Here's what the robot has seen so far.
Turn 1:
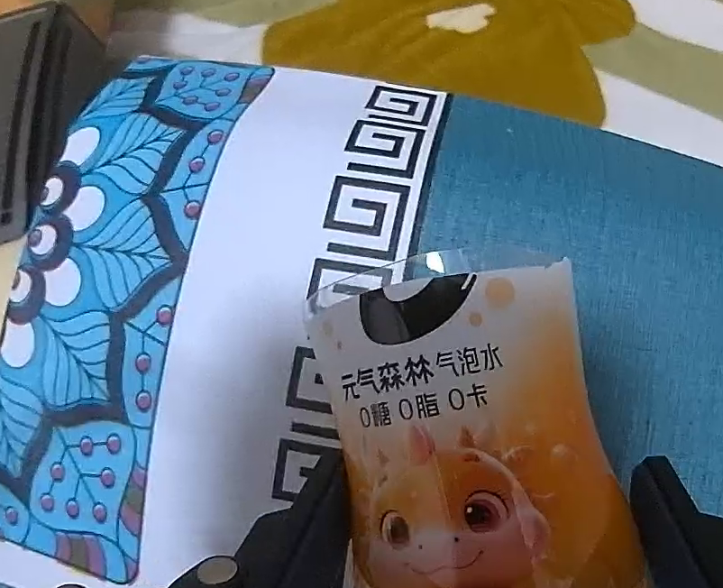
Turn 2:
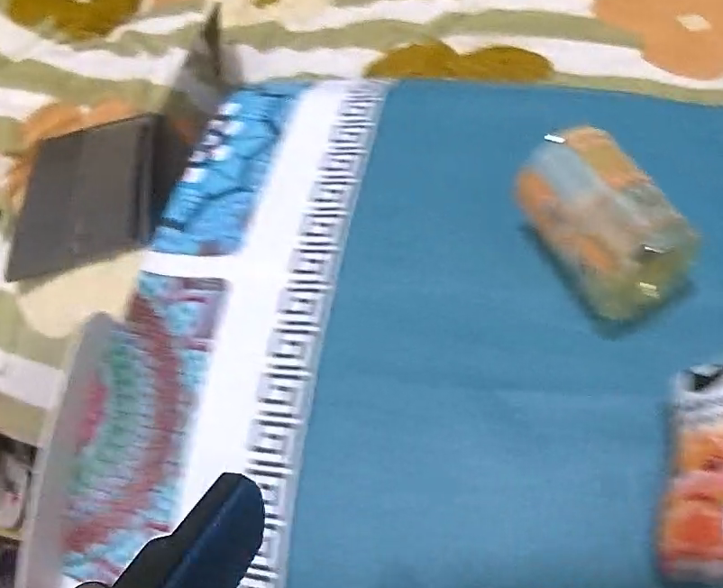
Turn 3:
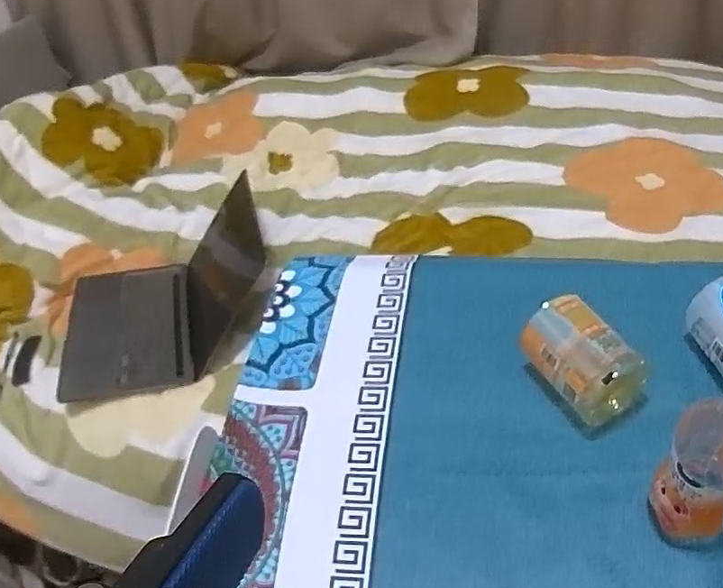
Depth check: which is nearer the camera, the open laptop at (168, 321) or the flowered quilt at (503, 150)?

The open laptop.

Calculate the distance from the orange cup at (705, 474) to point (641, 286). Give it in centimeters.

24.7 cm.

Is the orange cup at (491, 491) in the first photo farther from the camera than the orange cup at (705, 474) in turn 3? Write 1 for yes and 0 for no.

0

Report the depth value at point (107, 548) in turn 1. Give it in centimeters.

14.1 cm.

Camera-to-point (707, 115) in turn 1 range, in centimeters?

35.8 cm.

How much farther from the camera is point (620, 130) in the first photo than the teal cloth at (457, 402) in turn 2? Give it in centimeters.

10.6 cm.

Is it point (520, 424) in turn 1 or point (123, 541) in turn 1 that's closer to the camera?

Point (520, 424) in turn 1.

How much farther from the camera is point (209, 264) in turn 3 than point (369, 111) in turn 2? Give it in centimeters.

52.0 cm.

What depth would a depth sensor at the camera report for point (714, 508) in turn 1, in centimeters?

12.8 cm.

